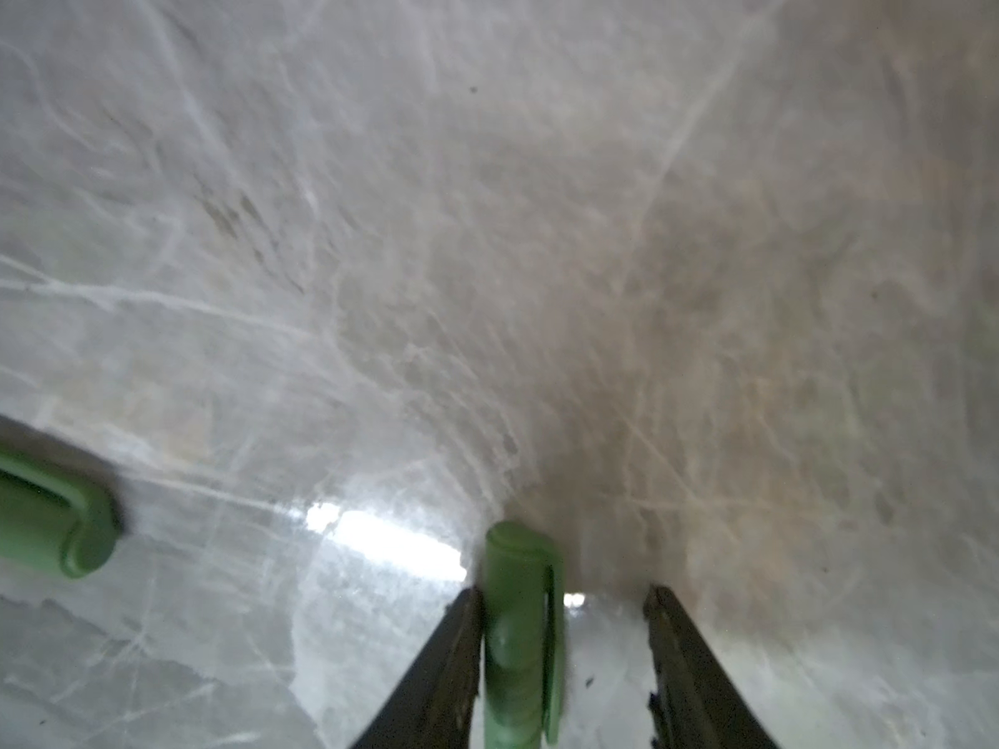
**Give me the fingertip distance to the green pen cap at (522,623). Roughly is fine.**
1 cm

